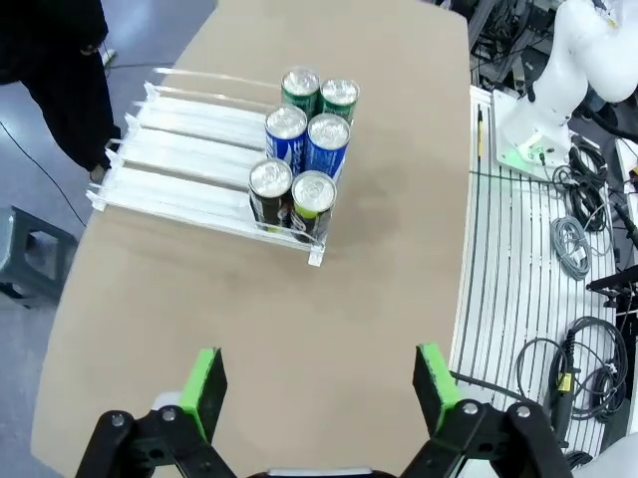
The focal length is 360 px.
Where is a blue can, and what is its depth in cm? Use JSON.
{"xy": [286, 123], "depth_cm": 41.9}
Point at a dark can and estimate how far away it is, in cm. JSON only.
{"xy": [313, 186], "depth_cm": 41.4}
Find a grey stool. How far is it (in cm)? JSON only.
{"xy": [25, 284], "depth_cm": 101.1}
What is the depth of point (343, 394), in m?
0.458
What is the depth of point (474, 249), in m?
0.692
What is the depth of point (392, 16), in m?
0.727
